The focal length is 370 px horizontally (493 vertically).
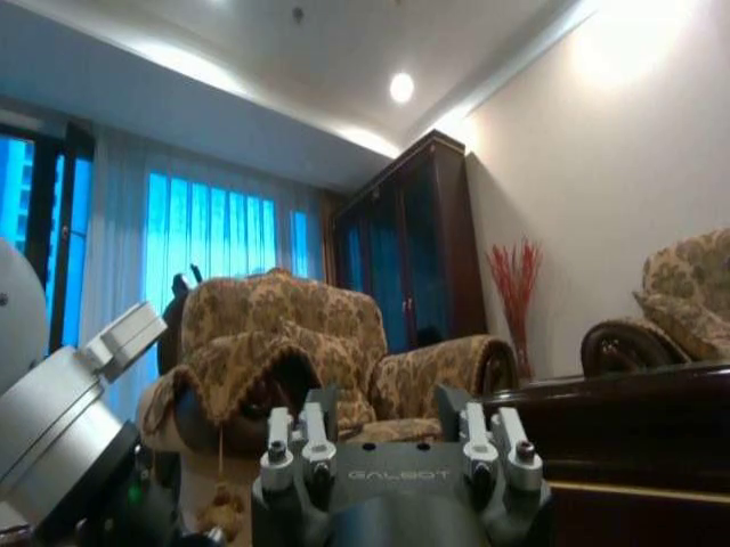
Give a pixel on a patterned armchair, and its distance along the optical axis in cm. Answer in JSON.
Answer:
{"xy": [331, 365], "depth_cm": 152.6}

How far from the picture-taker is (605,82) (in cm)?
241.1

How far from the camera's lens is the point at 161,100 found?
109.63 inches

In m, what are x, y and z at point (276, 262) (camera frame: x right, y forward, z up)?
(-0.937, 3.757, 0.127)

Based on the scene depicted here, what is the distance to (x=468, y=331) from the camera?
280.5cm

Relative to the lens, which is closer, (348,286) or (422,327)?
(422,327)

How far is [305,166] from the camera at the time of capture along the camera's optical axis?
3734 mm

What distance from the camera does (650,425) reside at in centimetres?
44.8

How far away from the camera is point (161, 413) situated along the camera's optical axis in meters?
1.012

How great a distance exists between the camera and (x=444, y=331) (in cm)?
280.4

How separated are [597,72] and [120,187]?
3.643 meters

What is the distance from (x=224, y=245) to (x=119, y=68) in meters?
1.327

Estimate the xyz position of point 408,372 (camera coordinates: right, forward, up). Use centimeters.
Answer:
(17.5, 161.8, -30.4)

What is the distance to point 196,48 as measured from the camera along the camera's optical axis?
2655 mm

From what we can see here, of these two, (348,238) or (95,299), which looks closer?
(95,299)

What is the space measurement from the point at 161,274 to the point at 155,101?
3.387ft

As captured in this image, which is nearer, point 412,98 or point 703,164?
point 703,164

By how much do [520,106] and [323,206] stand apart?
2177 mm
